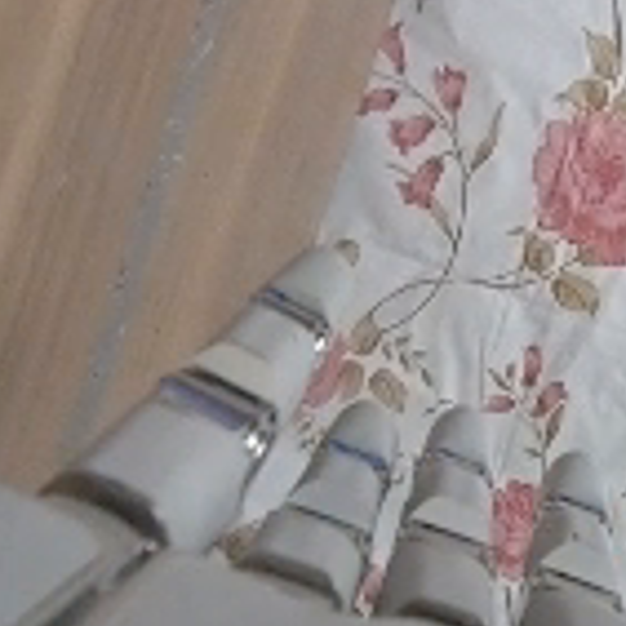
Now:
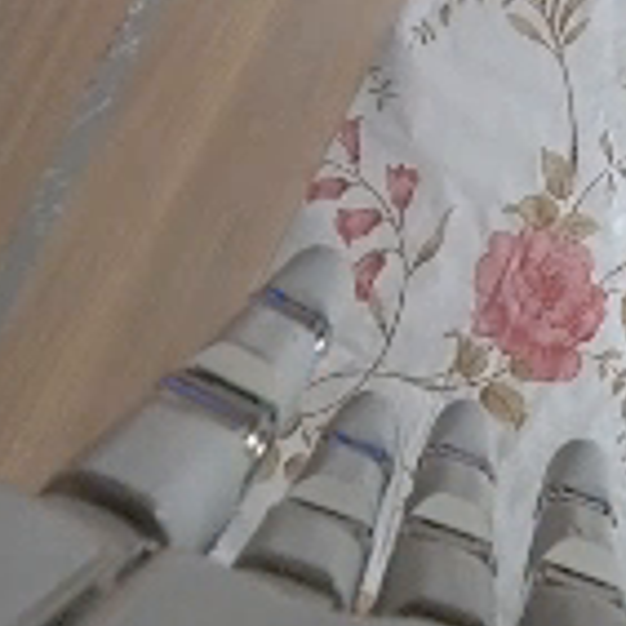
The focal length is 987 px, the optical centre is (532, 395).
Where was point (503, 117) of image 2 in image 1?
[543, 3]
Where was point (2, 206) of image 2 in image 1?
[136, 163]
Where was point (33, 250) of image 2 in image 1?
[159, 203]
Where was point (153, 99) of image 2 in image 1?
[243, 36]
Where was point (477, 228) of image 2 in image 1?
[530, 121]
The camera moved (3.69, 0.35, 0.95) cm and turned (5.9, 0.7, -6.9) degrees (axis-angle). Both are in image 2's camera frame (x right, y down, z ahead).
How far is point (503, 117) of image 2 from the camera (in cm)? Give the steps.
Same point in image 1: (543, 3)
Lens distortion: small, but non-square pixels can throw off triangulation
Depth ≈ 57.0 cm
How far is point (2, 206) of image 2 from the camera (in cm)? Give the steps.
Same point in image 1: (136, 163)
Lens distortion: small, but non-square pixels can throw off triangulation
Depth ≈ 26.8 cm
